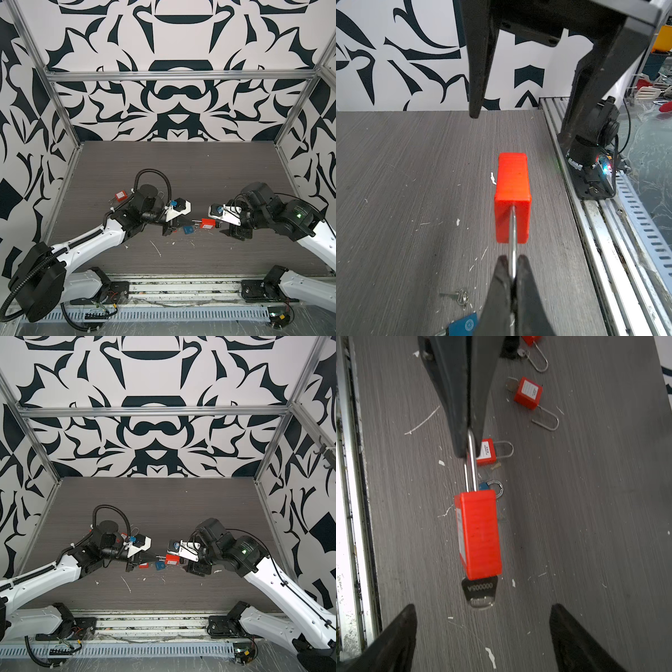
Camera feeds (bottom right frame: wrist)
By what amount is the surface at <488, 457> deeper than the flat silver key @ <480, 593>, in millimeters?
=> 213 mm
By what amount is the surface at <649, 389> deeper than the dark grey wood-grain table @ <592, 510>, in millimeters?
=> 110 mm
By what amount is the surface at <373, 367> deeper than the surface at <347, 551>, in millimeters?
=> 47 mm
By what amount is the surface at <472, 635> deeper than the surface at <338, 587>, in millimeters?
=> 54 mm
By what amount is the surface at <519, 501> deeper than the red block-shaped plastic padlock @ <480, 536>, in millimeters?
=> 250 mm
